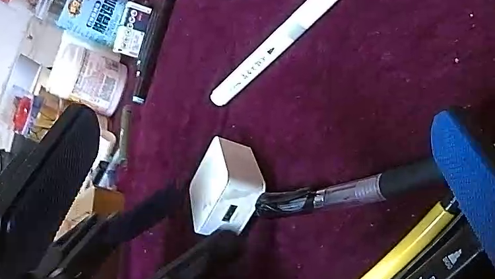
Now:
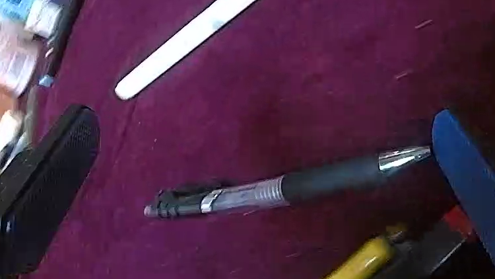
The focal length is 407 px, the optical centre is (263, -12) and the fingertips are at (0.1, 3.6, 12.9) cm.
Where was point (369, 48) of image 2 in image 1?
[430, 46]
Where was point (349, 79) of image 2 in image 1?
[415, 75]
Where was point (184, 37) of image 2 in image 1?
[267, 47]
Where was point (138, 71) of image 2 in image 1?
[228, 80]
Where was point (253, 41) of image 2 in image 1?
[328, 46]
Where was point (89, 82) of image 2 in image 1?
[180, 96]
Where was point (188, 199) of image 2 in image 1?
[290, 196]
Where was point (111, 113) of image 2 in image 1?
[204, 121]
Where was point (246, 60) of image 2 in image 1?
[324, 64]
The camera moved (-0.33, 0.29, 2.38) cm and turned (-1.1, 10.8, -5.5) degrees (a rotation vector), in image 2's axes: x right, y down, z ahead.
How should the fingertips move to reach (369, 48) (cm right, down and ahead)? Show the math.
Match in image 1: (430, 46)
Lens distortion: too large to triangulate
Depth by eye: about 14.7 cm
Right of the camera: about 4.0 cm
Down from the camera: about 2.3 cm
Offset = (right, down, depth) - fingertips = (4.0, 2.3, 14.7) - (0.1, 3.6, 12.9) = (3.9, -1.3, 1.8) cm
Would closing now pinch that exact spot? no
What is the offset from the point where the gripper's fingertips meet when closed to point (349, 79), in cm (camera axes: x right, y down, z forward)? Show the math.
Match in image 1: (415, 75)
Lens distortion: too large to triangulate
Depth by eye: about 14.6 cm
Right of the camera: about 3.2 cm
Down from the camera: about 3.4 cm
Offset = (right, down, depth) - fingertips = (3.2, 3.4, 14.6) - (0.1, 3.6, 12.9) = (3.1, -0.2, 1.7) cm
Would closing now pinch that exact spot? no
